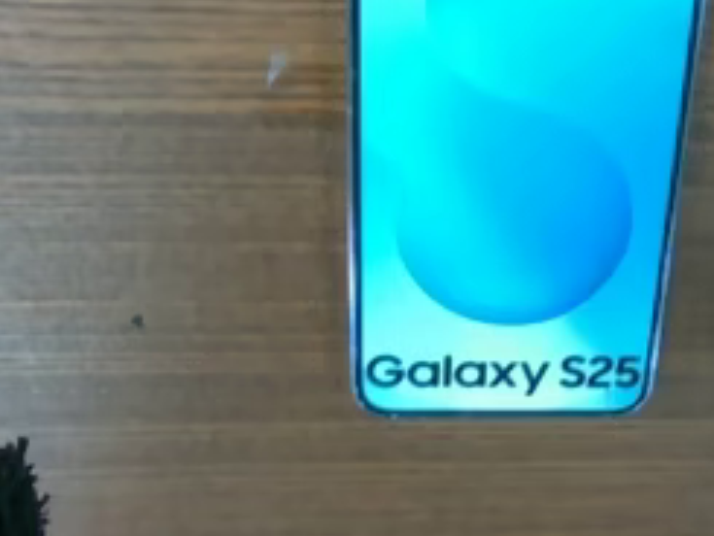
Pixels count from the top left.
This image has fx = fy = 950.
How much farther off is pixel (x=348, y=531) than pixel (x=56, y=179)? 4.3 cm
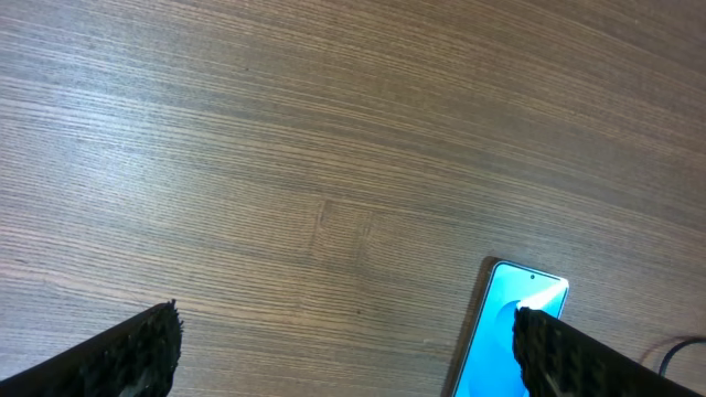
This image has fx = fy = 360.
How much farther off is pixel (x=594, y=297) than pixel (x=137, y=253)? 6.6 cm
